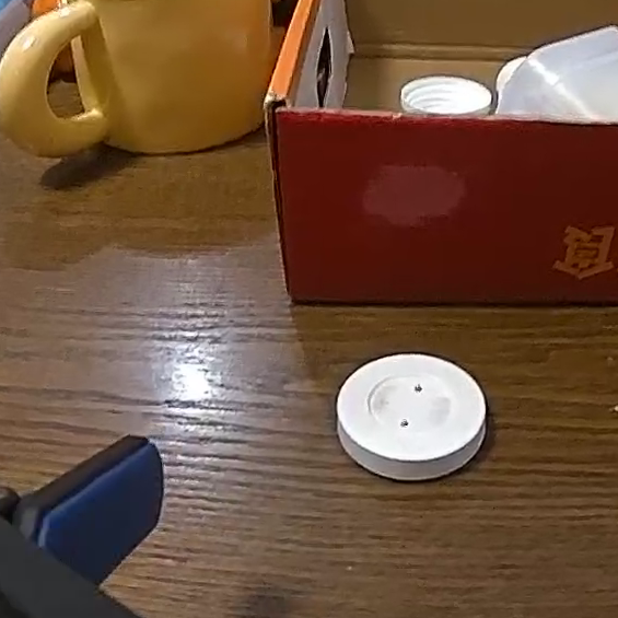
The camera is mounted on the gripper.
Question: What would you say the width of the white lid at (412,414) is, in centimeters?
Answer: 3.9 cm

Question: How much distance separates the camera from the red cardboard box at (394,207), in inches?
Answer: 9.6 in

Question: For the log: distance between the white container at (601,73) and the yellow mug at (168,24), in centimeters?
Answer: 17.4 cm

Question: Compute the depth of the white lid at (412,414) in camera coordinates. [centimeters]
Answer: 21.6 cm

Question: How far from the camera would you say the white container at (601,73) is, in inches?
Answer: 11.1 in

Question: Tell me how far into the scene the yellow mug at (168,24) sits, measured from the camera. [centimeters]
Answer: 31.7 cm

